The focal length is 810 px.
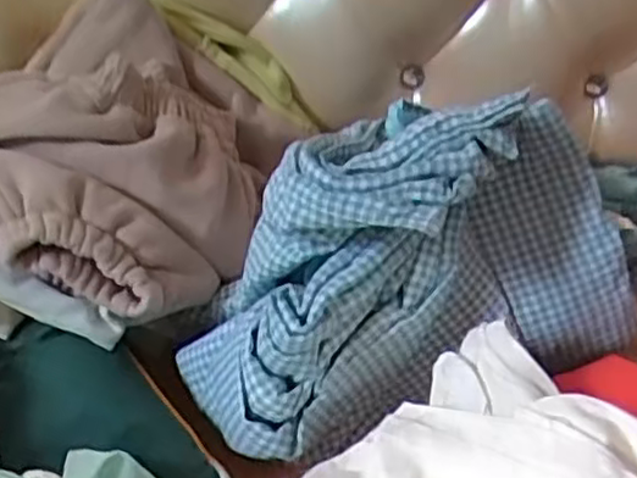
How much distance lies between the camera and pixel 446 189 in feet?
1.580

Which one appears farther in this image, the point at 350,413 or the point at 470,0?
the point at 470,0

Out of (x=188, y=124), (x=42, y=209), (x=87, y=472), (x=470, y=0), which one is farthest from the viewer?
(x=470, y=0)

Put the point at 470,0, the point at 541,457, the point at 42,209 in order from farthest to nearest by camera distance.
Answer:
the point at 470,0 → the point at 42,209 → the point at 541,457

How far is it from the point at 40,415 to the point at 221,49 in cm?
34.4

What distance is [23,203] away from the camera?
0.552 m

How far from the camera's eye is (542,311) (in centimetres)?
58.0

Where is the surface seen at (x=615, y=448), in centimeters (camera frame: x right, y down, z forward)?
(15.5, 10.9, 41.4)

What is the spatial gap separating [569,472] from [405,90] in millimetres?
478

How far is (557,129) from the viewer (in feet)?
1.830

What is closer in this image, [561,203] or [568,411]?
[568,411]

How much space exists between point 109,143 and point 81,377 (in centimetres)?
16.4

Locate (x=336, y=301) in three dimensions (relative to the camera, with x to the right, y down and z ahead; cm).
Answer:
(1.1, 3.9, 50.3)

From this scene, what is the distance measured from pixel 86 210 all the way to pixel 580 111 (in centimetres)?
48.8

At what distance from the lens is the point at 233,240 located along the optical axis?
2.073ft

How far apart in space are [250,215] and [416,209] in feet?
0.750

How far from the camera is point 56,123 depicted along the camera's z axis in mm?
563

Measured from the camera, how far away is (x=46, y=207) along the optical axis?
550 millimetres

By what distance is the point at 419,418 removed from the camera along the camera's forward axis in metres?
0.502

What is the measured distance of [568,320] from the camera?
58.4 cm

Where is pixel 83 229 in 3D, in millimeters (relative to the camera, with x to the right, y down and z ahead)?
(-158, -6, 556)

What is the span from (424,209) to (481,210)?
0.126 meters

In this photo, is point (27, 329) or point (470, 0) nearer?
point (27, 329)
